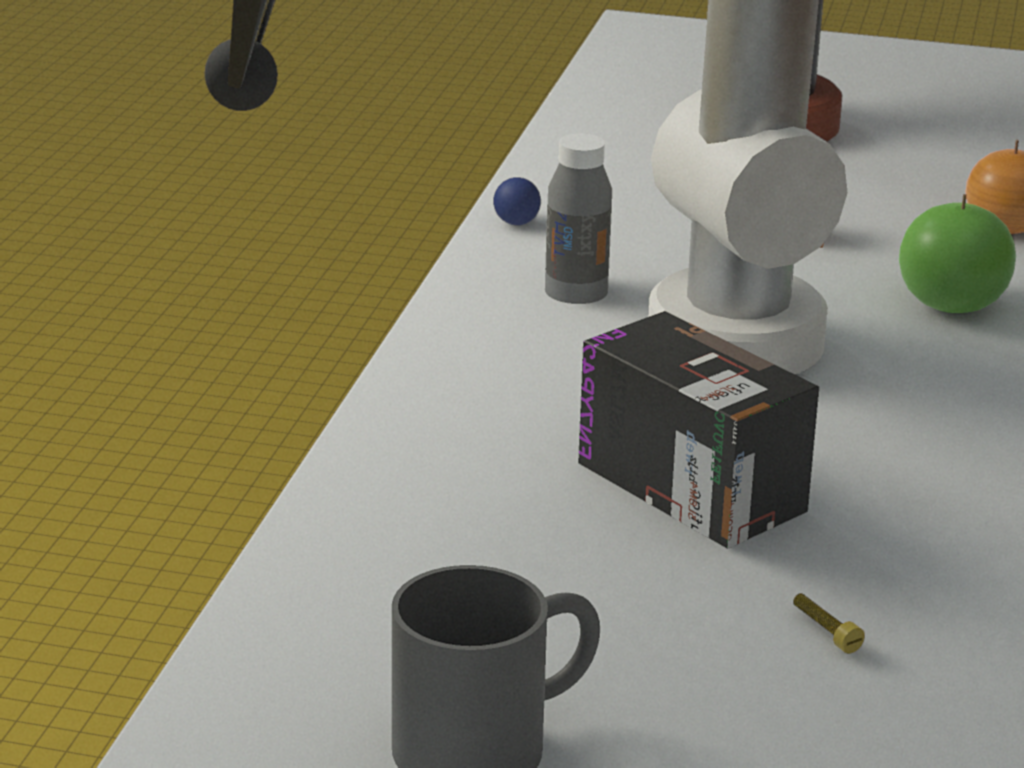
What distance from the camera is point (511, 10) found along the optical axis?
4.305m

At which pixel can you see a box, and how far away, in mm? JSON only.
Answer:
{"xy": [697, 427], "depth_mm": 1281}

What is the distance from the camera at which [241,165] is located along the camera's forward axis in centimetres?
361.0

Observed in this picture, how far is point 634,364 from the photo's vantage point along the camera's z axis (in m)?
1.310

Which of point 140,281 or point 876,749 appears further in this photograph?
point 140,281

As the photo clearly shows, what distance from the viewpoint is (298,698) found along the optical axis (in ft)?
3.797

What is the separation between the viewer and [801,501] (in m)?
1.321

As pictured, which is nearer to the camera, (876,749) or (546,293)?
(876,749)

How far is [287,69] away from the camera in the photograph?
3998mm

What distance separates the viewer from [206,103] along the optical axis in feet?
12.614

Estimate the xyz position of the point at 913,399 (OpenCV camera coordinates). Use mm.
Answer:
(249, 10, 1456)

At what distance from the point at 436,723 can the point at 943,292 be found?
599mm

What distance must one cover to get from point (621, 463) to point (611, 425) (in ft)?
0.075

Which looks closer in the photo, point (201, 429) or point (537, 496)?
point (537, 496)

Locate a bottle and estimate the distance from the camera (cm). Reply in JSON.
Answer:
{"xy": [578, 222], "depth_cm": 154.0}

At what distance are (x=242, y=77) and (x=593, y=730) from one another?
15.67 inches

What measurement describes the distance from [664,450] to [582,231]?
0.902ft

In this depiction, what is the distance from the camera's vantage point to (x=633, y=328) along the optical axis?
1.350m

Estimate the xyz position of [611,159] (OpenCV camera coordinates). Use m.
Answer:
(0.076, -0.172, 1.799)
